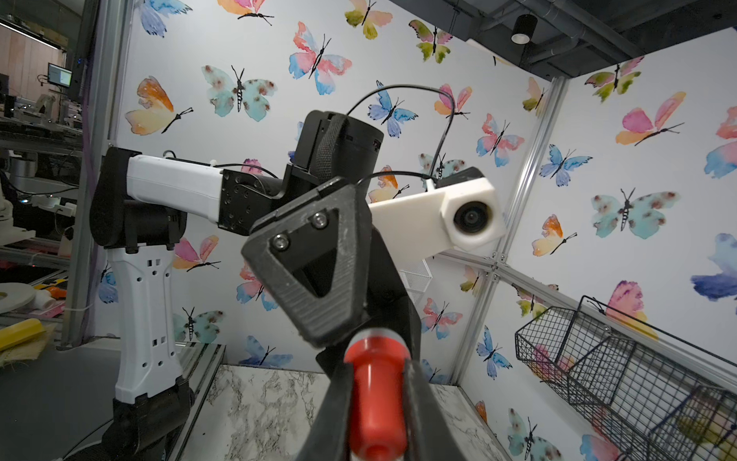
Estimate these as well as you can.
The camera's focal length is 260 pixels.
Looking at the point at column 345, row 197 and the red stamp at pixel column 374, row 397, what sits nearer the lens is the red stamp at pixel column 374, row 397.
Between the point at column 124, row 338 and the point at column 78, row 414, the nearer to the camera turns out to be the point at column 124, row 338.
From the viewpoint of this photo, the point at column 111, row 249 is 34.5 centimeters away.
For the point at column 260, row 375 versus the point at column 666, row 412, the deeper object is the point at column 260, row 375.
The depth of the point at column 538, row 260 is 72.5 centimeters.
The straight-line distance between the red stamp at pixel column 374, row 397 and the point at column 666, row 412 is 63.8 centimeters.
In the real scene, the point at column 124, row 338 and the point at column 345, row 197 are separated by 41.3 centimeters, point to point.
